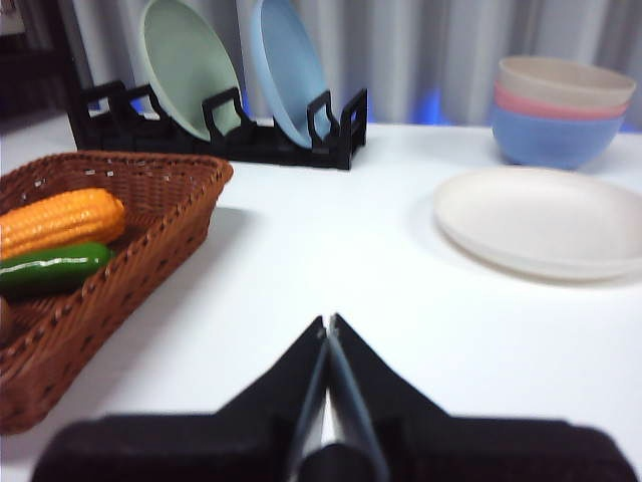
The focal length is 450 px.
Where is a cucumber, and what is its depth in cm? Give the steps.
Pixel: (50, 269)
Opposite edges: (53, 249), (60, 292)
Apparent size = √((60 − 53)² + (292 − 249)²) = 44 px
Real size ≈ 3.1 cm
Distance = focal length × real size / apparent size = 450 × 3.1 / 44 = 31.7 cm
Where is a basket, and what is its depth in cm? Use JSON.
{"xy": [151, 252], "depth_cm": 29.7}
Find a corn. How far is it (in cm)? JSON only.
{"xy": [60, 222], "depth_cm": 34.4}
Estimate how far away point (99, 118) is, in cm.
67.5
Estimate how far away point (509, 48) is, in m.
0.700
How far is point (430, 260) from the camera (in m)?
0.394
